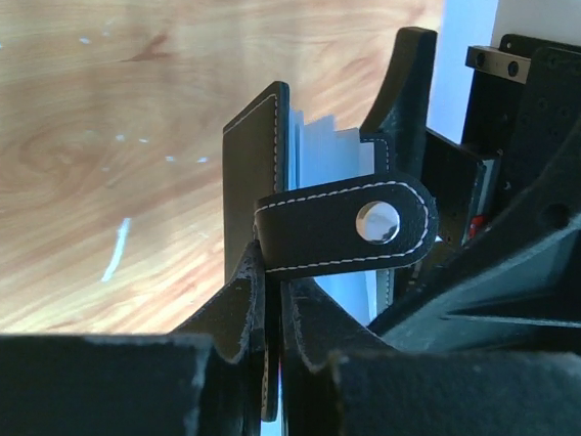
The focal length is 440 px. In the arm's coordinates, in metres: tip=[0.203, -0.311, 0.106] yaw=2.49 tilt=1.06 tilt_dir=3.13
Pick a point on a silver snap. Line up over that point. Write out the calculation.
Silver snap: pixel (377, 218)
Spot straight below the gripper: (93, 194)
Offset right in the image ≈ -0.025 m (measured parallel to the ground, though from here the point appears right of the landing spot)
Offset up in the image ≈ 0.031 m (measured parallel to the ground, though from here the point appears below the landing spot)
Image right, in the arm's axes = (cos(yaw), sin(yaw)) = (cos(2.49), sin(2.49)) = (-0.795, 0.606)
Image up, in the arm's axes = (-sin(yaw), cos(yaw)) = (-0.606, -0.795)
Move = offset right · image right + offset up · image up = -0.025 · (-0.795, 0.606) + 0.031 · (-0.606, -0.795) = (0.001, -0.040) m
New position = tip + move = (0.203, -0.311) + (0.001, -0.040) = (0.204, -0.351) m
Length of the move = √(0.001² + (-0.040)²) = 0.040 m
Lined up already (within 0.02 m)? 0.040 ≥ 0.02, so no
